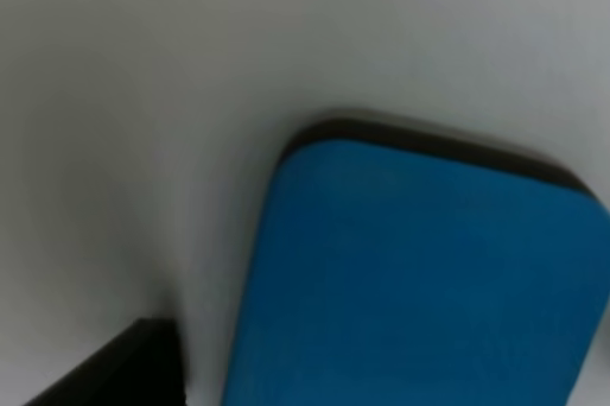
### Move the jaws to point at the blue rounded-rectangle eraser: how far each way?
Adjust 0.1 inches to the right and 0.8 inches up.

